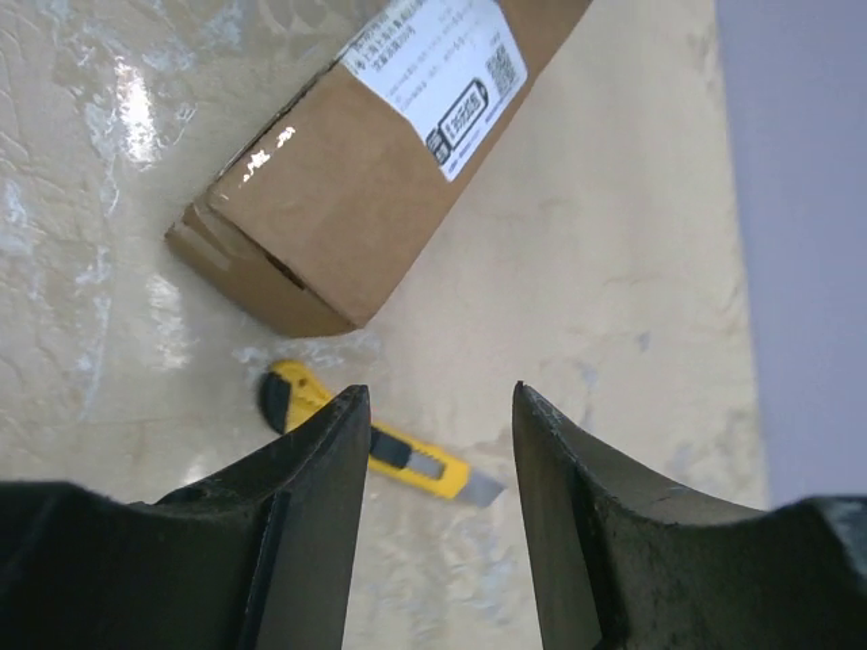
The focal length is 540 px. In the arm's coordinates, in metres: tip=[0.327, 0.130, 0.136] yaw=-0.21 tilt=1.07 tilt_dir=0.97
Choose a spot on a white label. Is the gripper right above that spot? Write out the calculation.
White label: pixel (440, 60)
Spot straight below the gripper: (292, 385)
Gap right in the picture ≈ 0.030 m
Gap up in the picture ≈ 0.130 m
Picture right, in the arm's axes = (cos(yaw), sin(yaw)) = (cos(-0.21), sin(-0.21)) = (0.978, -0.208)
Picture up, in the arm's axes = (-sin(yaw), cos(yaw)) = (0.208, 0.978)
Move = gap right × picture right + gap up × picture up = 0.030 × (0.978, -0.208) + 0.130 × (0.208, 0.978) = (0.056, 0.121) m
Goal = tip + move = (0.327, 0.130) + (0.056, 0.121) = (0.383, 0.251) m
Length of the move = √(0.056² + 0.121²) = 0.133 m
Lined up (within 0.02 m)? 0.133 ≥ 0.02, so no
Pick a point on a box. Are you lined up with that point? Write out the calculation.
Box: pixel (312, 226)
Spot straight below the gripper: (292, 385)
Gap right in the picture ≈ -0.020 m (measured in the arm's xy plane; from this camera angle, the point appears right of the landing spot)
Gap up in the picture ≈ 0.055 m
Picture right, in the arm's axes = (cos(yaw), sin(yaw)) = (cos(-0.21), sin(-0.21)) = (0.978, -0.208)
Picture up, in the arm's axes = (-sin(yaw), cos(yaw)) = (0.208, 0.978)
Move = gap right × picture right + gap up × picture up = -0.020 × (0.978, -0.208) + 0.055 × (0.208, 0.978) = (-0.008, 0.058) m
Goal = tip + move = (0.327, 0.130) + (-0.008, 0.058) = (0.319, 0.188) m
Length of the move = √((-0.008)² + 0.058²) = 0.059 m
Lined up (within 0.02 m)? 0.059 ≥ 0.02, so no
